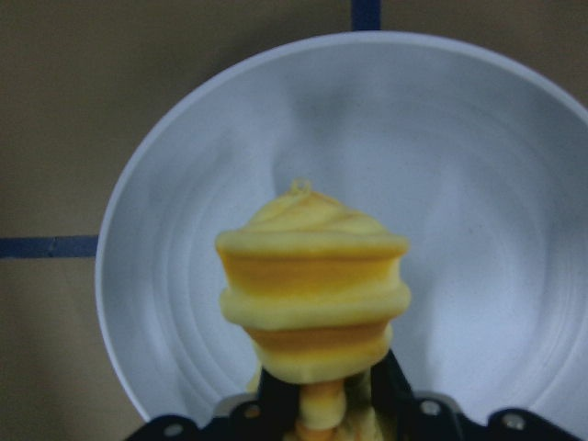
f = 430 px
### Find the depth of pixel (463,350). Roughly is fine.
18 centimeters

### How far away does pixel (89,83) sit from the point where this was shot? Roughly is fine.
16 centimeters

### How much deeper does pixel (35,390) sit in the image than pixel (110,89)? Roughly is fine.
5 centimeters

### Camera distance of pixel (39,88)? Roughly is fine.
17 centimeters

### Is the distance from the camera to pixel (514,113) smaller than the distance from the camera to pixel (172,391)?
yes

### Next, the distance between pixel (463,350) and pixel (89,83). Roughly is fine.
19 centimeters

